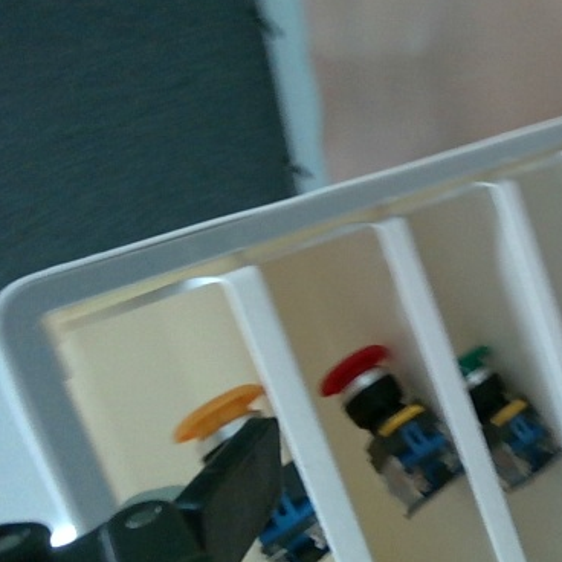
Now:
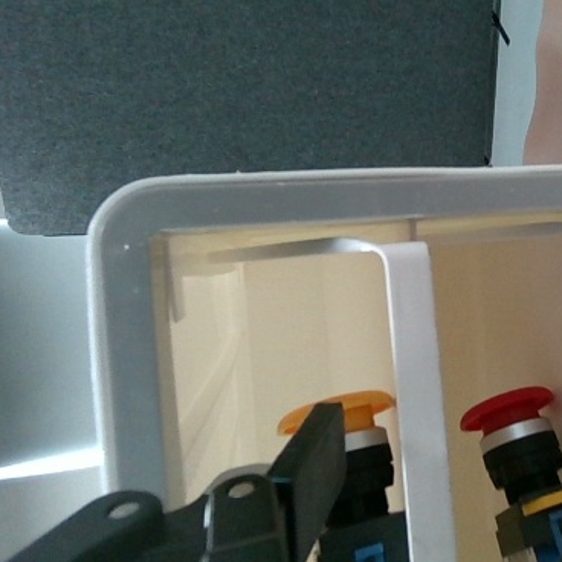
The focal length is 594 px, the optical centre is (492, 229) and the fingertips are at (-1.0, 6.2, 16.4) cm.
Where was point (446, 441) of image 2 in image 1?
[313, 407]
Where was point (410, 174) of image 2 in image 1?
[219, 223]
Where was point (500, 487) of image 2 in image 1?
[363, 427]
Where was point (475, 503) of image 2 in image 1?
[347, 444]
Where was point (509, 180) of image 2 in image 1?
[299, 207]
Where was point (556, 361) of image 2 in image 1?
[379, 320]
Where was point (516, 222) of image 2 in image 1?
[317, 231]
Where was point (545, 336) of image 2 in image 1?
[367, 307]
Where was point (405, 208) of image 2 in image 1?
[227, 246]
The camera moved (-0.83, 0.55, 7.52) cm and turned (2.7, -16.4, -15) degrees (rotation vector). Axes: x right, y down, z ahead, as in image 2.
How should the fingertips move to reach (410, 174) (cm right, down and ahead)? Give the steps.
Match in image 1: (219, 223)
Lens distortion: small
Corrected for the turn = (219, 223) rotated by (-2.7, 16.4, 15) degrees = (410, 207)
Disparity in y = 207 - 174 = 33 px
Pixels from centre = 207 - 229 = -22 px
Depth = (focal length * move down - pixels from centre * move ahead) / disparity = (594 * 0.55 - (-22) * 7.52) / 33 = (326.7 - (-165.44)) / 33 = 492.14 / 33 = 14.9 cm
Right of the camera = (x - centre x) * depth / focal length = (410 - 492) * 14.9 / 594 = -2.1 cm
Down from the camera = (y - centre y) * depth / focal length = (174 - 229) * 14.9 / 594 = -1.4 cm
From the fingertips = (right, down, depth) - fingertips = (-2.1, -1.4, 14.9) - (-1.0, 6.2, 16.4) = (-1.1, -7.6, -1.5) cm
Would closing now pinch that exact spot? no
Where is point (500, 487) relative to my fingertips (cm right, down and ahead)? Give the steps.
Match in image 1: (363, 427)
Lens distortion: small
Corrected for the turn = (363, 427) rotated by (-2.7, 16.4, 15) degrees = (483, 434)
Disparity in y = 434 - 487 = -53 px
Pixels from centre = 434 - 229 = 205 px
Depth = (focal length * move down - pixels from centre * move ahead) / disparity = (594 * 0.55 - 205 * 7.52) / (-53) = (326.7 - 1541.6) / (-53) = -1214.9 / (-53) = 22.9 cm
Right of the camera = (x - centre x) * depth / focal length = (500 - 492) * 22.9 / 594 = 0.3 cm
Down from the camera = (y - centre y) * depth / focal length = (487 - 229) * 22.9 / 594 = 9.9 cm
From the fingertips = (right, down, depth) - fingertips = (0.3, 9.9, 22.9) - (-1.0, 6.2, 16.4) = (1.3, 3.7, 6.5) cm
Would closing now pinch that exact spot? no
